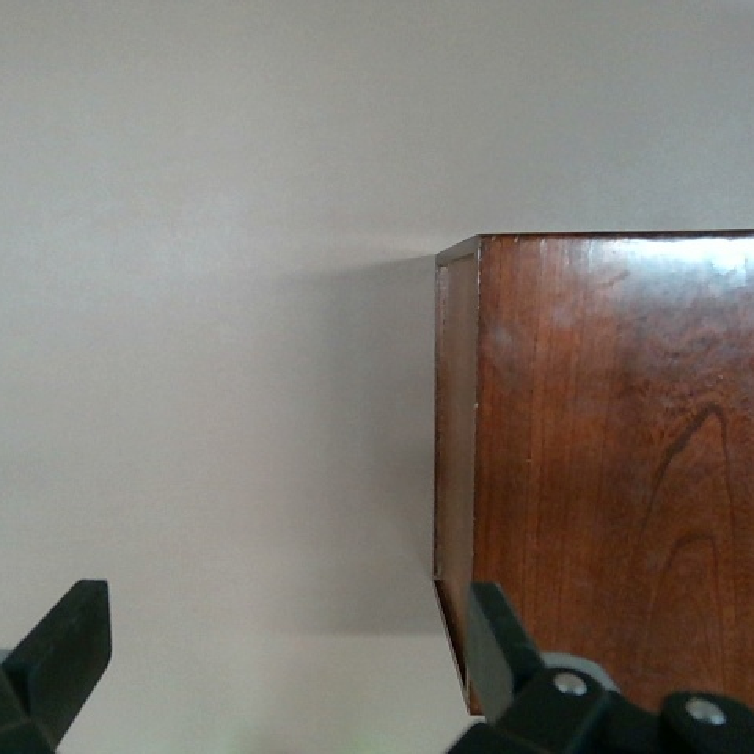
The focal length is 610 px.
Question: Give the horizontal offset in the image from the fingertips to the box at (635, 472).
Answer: right: 22.0 centimeters

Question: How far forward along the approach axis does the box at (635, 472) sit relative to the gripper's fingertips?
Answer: 24.5 centimeters

